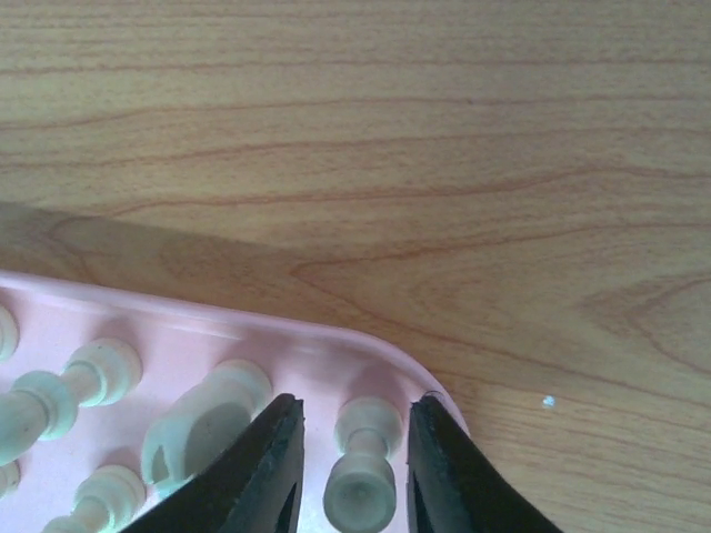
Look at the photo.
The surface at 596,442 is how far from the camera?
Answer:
roughly 10.5 centimetres
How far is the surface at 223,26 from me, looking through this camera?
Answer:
roughly 10.4 centimetres
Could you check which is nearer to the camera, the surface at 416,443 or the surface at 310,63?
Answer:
the surface at 416,443
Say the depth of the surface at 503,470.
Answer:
roughly 10.8 centimetres
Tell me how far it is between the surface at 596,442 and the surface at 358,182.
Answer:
roughly 8.6 centimetres
